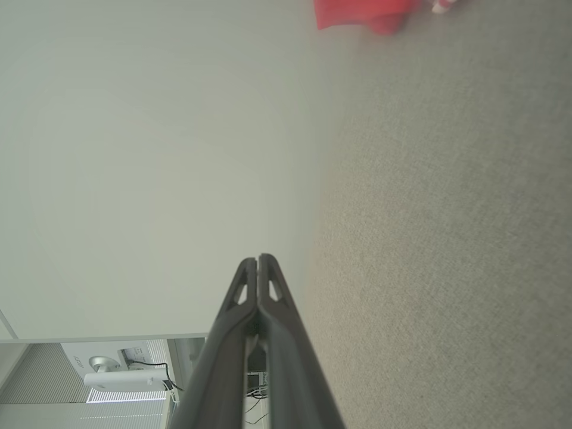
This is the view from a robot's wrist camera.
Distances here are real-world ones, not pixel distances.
The spot at (564,26) to the spot at (326,61), how far?
18.5 inches or so.

What's the range from the camera to the spot at (336,254)?
13.5 inches or so.

Compute the norm of the vector from the spot at (423,166) to the spot at (510,212).
~2.6 inches

dist the spot at (336,254) to the spot at (385,190)?
That's roughly 4.8 inches.

